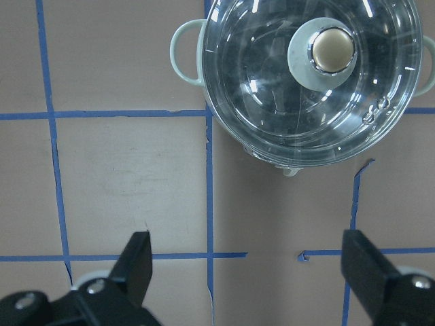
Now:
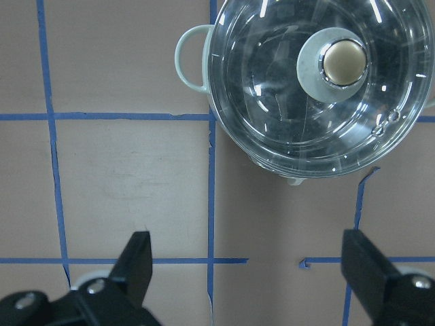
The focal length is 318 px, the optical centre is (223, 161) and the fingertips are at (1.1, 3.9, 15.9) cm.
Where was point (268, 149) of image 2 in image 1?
[264, 139]
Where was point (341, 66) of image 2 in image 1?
[330, 53]
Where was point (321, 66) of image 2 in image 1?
[310, 54]
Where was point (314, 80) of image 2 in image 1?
[304, 69]
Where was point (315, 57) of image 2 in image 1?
[304, 46]
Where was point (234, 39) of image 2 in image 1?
[228, 34]
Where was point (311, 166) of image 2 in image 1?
[306, 155]
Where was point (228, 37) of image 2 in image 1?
[221, 30]
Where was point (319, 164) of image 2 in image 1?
[314, 152]
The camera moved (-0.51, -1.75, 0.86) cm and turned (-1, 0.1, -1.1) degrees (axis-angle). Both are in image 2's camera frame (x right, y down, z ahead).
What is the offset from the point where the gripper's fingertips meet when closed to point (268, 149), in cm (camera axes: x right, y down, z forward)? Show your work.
In image 1: (264, 139)
Lens distortion: small
With the camera's turn undone = (264, 139) rotated by (1, -0.1, 1.1) degrees = (264, 134)
Shift in y = 134 - 149 = -15 px
Pixels from centre = 134 - 161 = -27 px
Depth = (focal length * move down - pixels from centre * move ahead) / shift = (318 * (-1.75) - (-27) * 0.86) / (-15) = (-556.5 - (-23.22)) / (-15) = -533.28 / (-15) = 35.6 cm
Right of the camera = (x - centre x) * depth / focal length = (268 - 223) * 35.6 / 318 = 5.0 cm
Down from the camera = (y - centre y) * depth / focal length = (149 - 161) * 35.6 / 318 = -1.3 cm
From the fingertips = (right, down, depth) - fingertips = (5.0, -1.3, 35.6) - (1.1, 3.9, 15.9) = (3.9, -5.2, 19.7) cm
Between the fingers? no
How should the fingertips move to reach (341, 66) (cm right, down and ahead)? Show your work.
In image 1: (330, 53)
Lens distortion: small
With the camera's turn undone = (330, 53) rotated by (1, -0.1, 1.1) degrees = (332, 49)
Shift in y = 49 - 66 = -17 px
Pixels from centre = 49 - 161 = -112 px
Depth = (focal length * move down - pixels from centre * move ahead) / shift = (318 * (-1.75) - (-112) * 0.86) / (-17) = (-556.5 - (-96.32)) / (-17) = -460.18 / (-17) = 27.1 cm
Right of the camera = (x - centre x) * depth / focal length = (341 - 223) * 27.1 / 318 = 10.1 cm
Down from the camera = (y - centre y) * depth / focal length = (66 - 161) * 27.1 / 318 = -8.1 cm
From the fingertips = (right, down, depth) - fingertips = (10.1, -8.1, 27.1) - (1.1, 3.9, 15.9) = (9.0, -12.0, 11.2) cm
Between the fingers? no
